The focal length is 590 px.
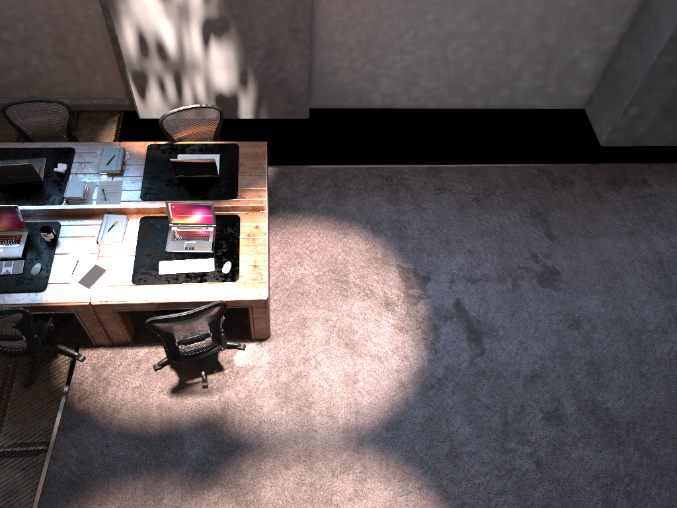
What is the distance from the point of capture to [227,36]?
577cm

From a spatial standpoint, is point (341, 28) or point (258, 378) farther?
point (341, 28)

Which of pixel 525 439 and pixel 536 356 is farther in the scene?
pixel 536 356

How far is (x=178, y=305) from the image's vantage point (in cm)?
468

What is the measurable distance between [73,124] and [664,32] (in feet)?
20.7

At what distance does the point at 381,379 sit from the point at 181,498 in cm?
187

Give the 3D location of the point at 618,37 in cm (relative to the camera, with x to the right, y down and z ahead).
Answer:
(311, -240, 651)

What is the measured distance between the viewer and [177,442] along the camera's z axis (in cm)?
471

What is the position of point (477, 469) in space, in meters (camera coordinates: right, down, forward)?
(1.13, 1.75, 4.76)

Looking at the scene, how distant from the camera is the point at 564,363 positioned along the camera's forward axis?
5.34 metres

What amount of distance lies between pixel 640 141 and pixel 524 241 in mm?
2241

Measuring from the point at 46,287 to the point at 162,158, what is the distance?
156 cm

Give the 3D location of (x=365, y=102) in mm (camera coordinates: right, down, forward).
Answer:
(328, -1816, 7015)

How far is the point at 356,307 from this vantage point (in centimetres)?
552

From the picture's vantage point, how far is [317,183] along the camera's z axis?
6352 mm

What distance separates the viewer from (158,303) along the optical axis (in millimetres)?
4626

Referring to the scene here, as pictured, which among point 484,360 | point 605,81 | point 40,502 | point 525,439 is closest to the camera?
point 40,502

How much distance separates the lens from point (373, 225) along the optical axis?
608 cm

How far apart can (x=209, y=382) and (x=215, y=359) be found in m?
0.22

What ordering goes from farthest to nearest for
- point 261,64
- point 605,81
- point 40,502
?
point 605,81, point 261,64, point 40,502

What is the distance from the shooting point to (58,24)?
5882 mm

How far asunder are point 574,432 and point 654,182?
10.9 ft

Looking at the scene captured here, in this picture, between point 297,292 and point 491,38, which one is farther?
point 491,38
